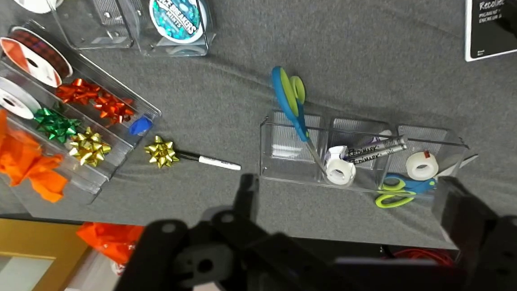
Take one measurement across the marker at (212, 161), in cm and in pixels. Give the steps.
True size ~ 13.6 cm
Opposite edges: (176, 153), (240, 167)
Size in pixels = sqrt((240 - 176)**2 + (167 - 153)**2) = 66 px
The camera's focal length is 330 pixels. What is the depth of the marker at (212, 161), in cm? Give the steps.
Distance = focal length * true size / size in pixels = 330 * 13.6 / 66 = 68.0 cm
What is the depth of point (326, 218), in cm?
76.5
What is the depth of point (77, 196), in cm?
82.6
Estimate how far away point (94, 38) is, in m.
0.532
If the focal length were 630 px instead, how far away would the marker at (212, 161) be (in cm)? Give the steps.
Distance = focal length * true size / size in pixels = 630 * 13.6 / 66 = 129.8 cm
